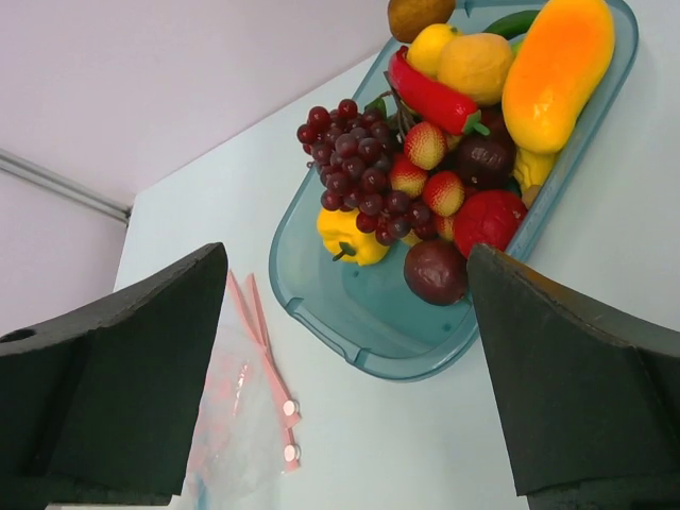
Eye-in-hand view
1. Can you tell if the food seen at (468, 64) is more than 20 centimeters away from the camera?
Yep
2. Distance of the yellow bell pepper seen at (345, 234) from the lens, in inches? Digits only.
17
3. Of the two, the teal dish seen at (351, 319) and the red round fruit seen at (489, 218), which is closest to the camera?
red round fruit
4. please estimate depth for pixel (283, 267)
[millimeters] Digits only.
451
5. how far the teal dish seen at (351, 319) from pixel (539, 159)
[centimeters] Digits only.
24
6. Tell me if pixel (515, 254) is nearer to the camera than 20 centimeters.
Nope
